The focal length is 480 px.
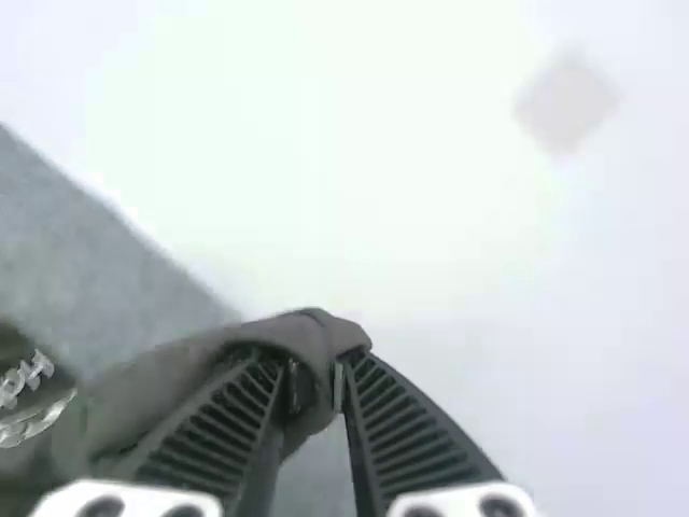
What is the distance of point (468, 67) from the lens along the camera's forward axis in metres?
0.38

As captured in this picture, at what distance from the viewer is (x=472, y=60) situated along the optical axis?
1.229 feet

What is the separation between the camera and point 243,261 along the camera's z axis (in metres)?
0.41

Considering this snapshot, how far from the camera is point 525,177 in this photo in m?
0.38

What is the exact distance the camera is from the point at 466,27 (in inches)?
14.65
